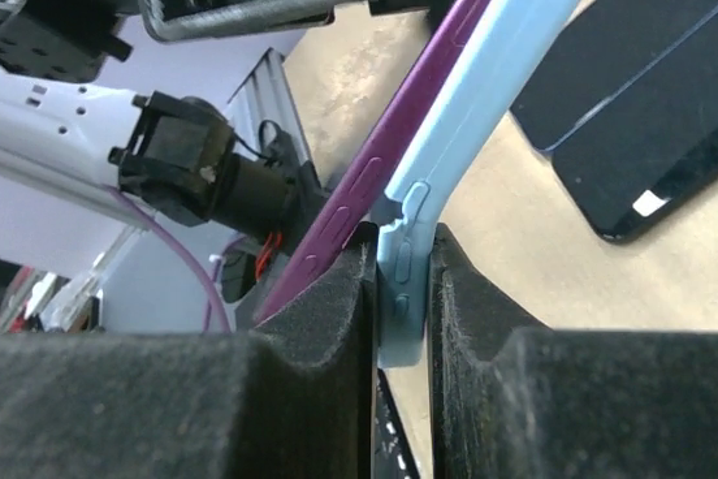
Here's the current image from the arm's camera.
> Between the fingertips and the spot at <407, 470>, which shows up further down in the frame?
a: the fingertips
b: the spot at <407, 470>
b
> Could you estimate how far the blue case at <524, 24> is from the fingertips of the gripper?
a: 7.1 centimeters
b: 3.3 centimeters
a
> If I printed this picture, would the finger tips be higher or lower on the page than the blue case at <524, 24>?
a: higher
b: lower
b
